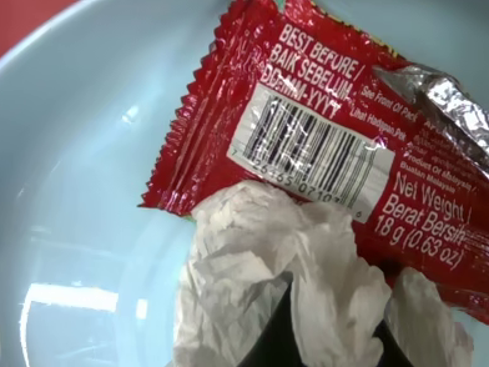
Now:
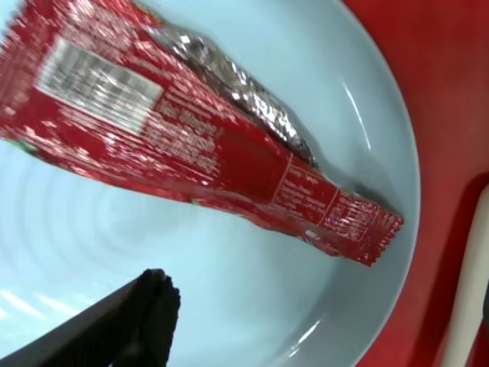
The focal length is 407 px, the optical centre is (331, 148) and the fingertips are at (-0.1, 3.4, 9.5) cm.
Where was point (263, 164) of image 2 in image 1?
out of view
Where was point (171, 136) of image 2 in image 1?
[409, 224]
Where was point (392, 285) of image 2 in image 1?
out of view
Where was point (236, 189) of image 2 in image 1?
[483, 287]
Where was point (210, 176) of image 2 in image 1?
[454, 274]
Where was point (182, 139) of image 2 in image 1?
[423, 227]
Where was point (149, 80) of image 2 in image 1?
[377, 143]
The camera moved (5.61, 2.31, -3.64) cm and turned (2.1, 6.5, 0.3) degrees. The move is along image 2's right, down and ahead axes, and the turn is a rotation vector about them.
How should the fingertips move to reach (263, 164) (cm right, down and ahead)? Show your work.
In image 1: out of view, so can't triangulate
Depth by eye: about 13.3 cm
Right of the camera = (x - centre x) * depth / focal length = (263 - 331) * 13.3 / 407 = -2.2 cm
Down from the camera = (y - centre y) * depth / focal length = (164 - 148) * 13.3 / 407 = 0.5 cm
From the fingertips = (right, down, depth) - fingertips = (-2.2, 0.5, 13.3) - (-0.1, 3.4, 9.5) = (-2.1, -2.9, 3.8) cm
If I closed now, would that point be between the fingertips? no
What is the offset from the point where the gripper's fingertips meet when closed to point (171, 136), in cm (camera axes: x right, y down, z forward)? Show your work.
In image 1: (409, 224)
Lens distortion: small
With the camera's turn undone = (409, 224) rotated by (-2.1, -6.5, -0.3) degrees = (363, 238)
Parallax in x = 363 - 171 = 192 px
Pixels from centre = 363 - 331 = 32 px
Depth = (focal length * move right - pixels from centre * move ahead) / parallax = (407 * 5.61 - 32 * (-3.64)) / 192 = (2283.27 - (-116.48)) / 192 = 2399.75 / 192 = 12.5 cm
Right of the camera = (x - centre x) * depth / focal length = (171 - 331) * 12.5 / 407 = -4.9 cm
Down from the camera = (y - centre y) * depth / focal length = (136 - 148) * 12.5 / 407 = -0.4 cm
From the fingertips = (right, down, depth) - fingertips = (-4.9, -0.4, 12.5) - (-0.1, 3.4, 9.5) = (-4.8, -3.8, 3.0) cm
If I closed now, would that point be between the fingertips? no
